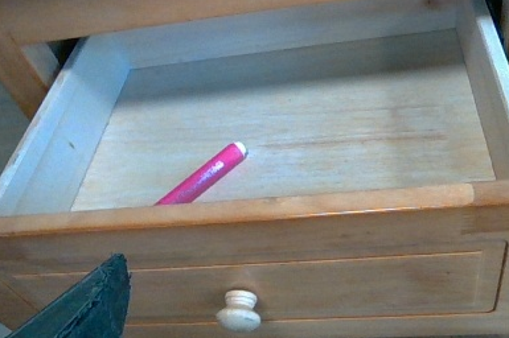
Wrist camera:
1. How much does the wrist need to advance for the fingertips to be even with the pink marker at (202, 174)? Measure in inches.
It's 10.7 in.
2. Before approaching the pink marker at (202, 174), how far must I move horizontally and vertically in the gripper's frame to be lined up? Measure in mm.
The gripper should go 79 mm left and 154 mm down.
